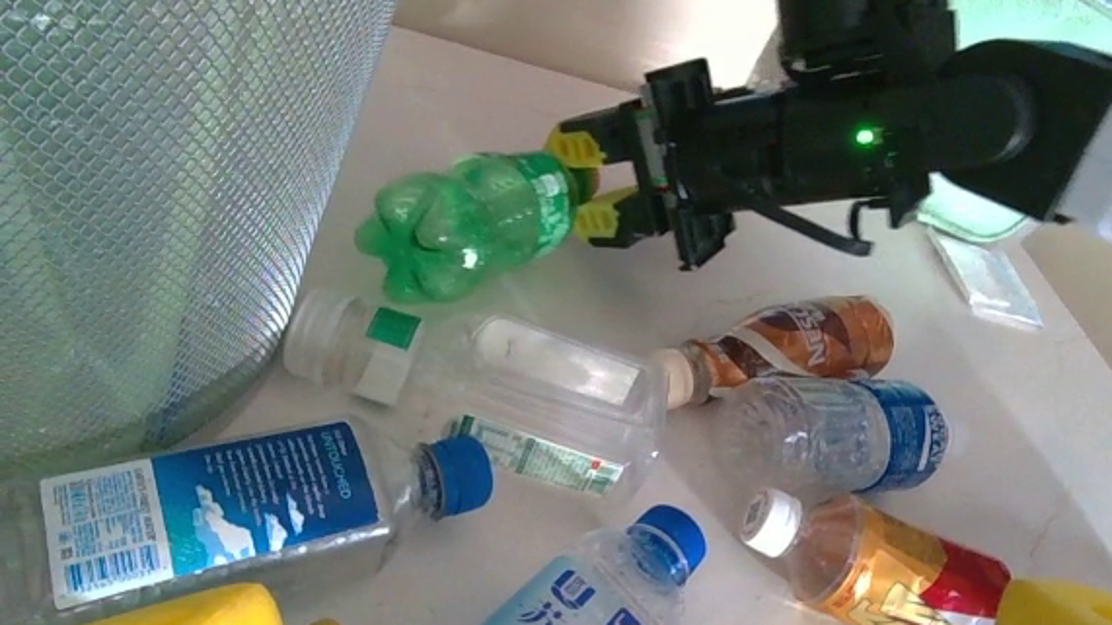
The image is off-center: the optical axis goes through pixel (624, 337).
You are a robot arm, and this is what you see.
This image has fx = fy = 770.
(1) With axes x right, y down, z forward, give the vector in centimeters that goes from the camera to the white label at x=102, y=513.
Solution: (-15.2, 5.1, 22.1)
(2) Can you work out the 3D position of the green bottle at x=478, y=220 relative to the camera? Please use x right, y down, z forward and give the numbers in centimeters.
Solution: (-6.9, -5.5, 36.1)
